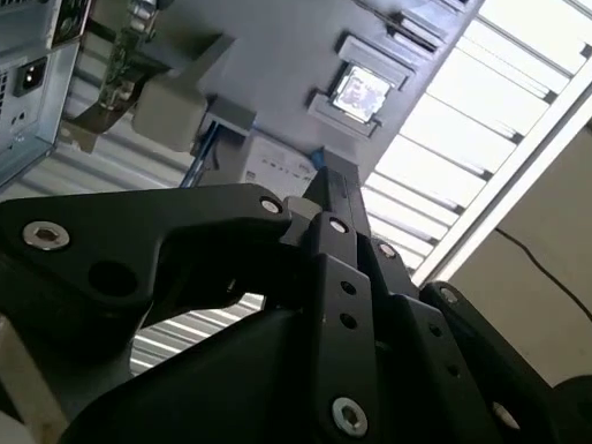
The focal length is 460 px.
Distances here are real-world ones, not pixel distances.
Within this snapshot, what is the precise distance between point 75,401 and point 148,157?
0.351 meters

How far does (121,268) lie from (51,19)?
0.883 ft

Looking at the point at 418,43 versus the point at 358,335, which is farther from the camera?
the point at 418,43

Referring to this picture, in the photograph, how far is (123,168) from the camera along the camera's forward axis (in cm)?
39.9

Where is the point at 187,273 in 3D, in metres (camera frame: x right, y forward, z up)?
(-0.023, 0.098, -0.011)

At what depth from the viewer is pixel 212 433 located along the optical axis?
0.199ft

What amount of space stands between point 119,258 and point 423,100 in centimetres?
32.0

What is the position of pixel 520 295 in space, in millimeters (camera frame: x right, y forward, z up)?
(753, 1497, -248)

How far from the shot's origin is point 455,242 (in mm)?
424

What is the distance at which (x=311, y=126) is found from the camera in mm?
359

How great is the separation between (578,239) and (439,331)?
59.92 inches

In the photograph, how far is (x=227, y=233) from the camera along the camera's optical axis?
0.098 meters

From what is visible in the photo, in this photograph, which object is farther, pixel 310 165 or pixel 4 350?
pixel 310 165

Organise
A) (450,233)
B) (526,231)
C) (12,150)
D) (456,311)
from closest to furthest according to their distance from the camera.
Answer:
1. (456,311)
2. (12,150)
3. (450,233)
4. (526,231)

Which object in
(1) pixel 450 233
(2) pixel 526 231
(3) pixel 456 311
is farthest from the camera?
(2) pixel 526 231

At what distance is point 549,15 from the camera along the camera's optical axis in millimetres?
312

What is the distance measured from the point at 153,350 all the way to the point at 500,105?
43.2 centimetres

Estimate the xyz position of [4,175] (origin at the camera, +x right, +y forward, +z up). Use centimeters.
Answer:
(-20.6, 32.8, 3.3)

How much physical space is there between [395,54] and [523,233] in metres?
1.221

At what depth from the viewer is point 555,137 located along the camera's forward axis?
1.178 feet

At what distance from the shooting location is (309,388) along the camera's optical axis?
0.065 m

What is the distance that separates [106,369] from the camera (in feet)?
0.231

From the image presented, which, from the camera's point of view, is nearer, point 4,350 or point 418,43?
point 4,350
